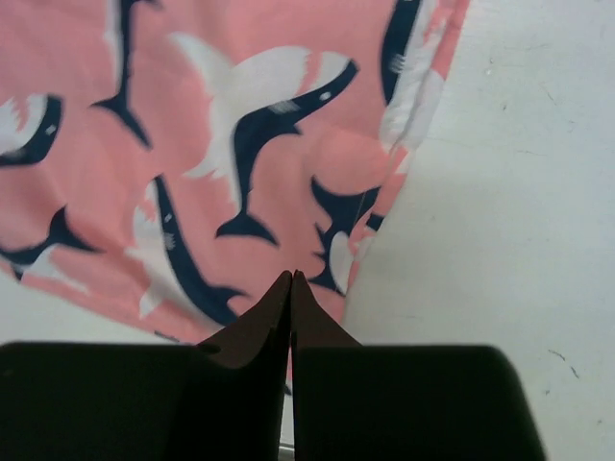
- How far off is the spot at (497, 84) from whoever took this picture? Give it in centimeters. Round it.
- I'd estimate 22 centimeters.
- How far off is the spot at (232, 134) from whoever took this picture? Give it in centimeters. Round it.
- I'd estimate 25 centimeters.
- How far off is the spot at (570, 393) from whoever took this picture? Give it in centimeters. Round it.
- I'd estimate 29 centimeters.
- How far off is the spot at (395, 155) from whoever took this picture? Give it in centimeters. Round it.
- I'd estimate 24 centimeters.
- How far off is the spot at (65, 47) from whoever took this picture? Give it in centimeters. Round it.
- I'd estimate 24 centimeters.
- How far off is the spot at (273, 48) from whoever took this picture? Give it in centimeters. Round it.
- I'd estimate 22 centimeters.
